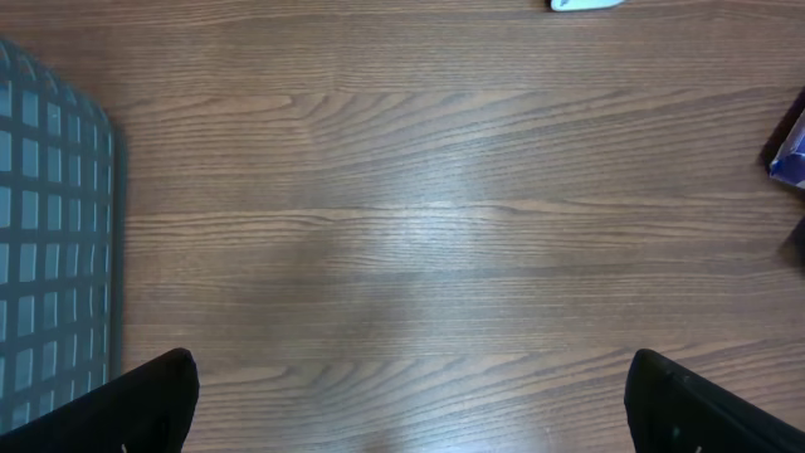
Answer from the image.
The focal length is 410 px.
the grey basket at (52, 252) forward offset from fingertips along the gripper's axis: 204 mm
the grey basket at (52, 252) sideways distance from gripper: Left: 275 mm
